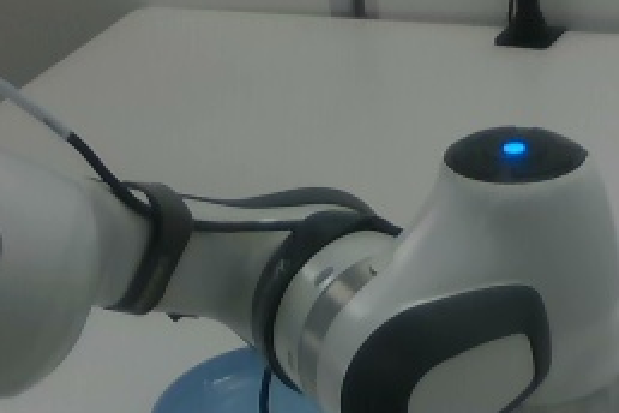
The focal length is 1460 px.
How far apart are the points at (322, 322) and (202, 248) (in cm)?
8.0
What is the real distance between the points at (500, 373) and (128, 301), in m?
0.189
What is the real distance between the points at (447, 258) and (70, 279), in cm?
19.4
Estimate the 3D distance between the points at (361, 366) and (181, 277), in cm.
11.5
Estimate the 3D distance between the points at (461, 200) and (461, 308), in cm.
5.2
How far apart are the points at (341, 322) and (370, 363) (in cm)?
2.7
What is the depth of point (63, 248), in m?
0.576
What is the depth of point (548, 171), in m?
0.689
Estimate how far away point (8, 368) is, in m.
0.576
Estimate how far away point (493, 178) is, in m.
0.689
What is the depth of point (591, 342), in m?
0.740
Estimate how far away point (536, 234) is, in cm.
69.3
